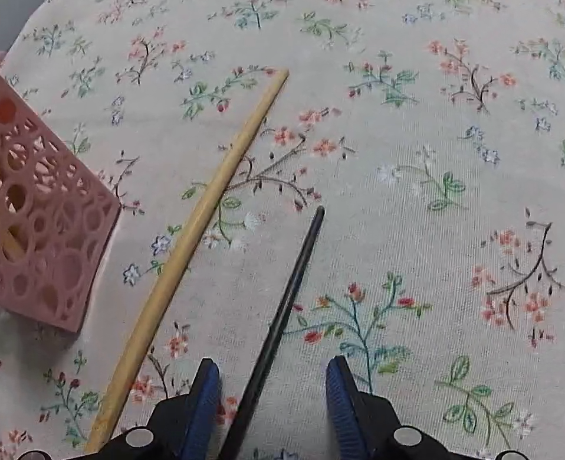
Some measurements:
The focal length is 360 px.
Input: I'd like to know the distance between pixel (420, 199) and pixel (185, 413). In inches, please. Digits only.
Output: 4.6
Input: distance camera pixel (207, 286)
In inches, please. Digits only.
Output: 5.5
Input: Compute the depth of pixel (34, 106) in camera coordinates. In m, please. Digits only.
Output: 0.222
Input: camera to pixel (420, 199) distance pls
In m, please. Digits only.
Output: 0.141
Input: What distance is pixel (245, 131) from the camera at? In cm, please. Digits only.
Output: 16.5
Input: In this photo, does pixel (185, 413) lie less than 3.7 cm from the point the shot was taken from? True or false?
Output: False.
